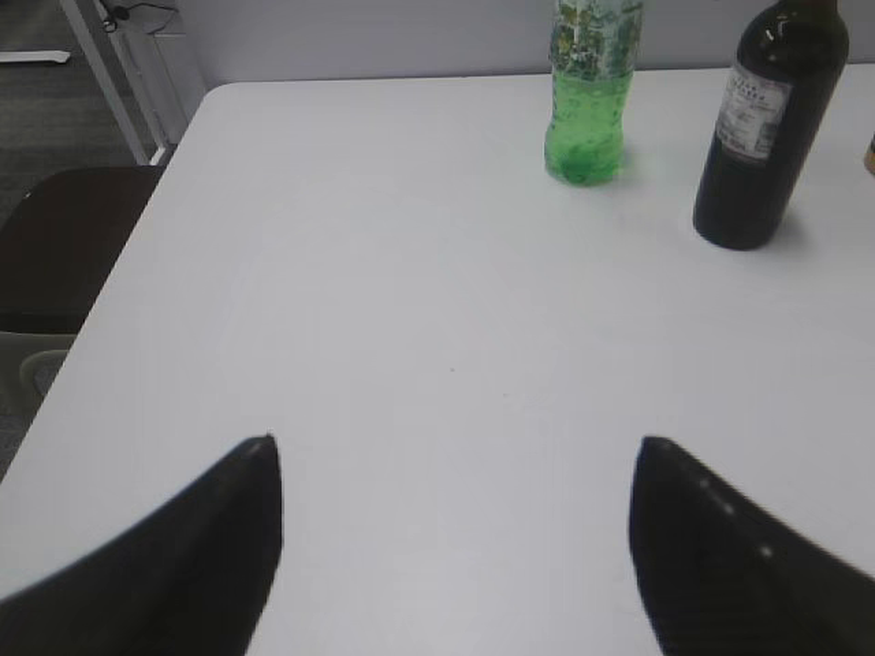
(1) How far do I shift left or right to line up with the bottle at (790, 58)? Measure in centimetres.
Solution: Maybe 19.2 cm right.
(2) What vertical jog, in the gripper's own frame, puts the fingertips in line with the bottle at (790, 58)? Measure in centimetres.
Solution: A correction of 7.1 cm up.
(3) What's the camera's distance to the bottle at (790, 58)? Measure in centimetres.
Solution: Looks like 38.1 cm.
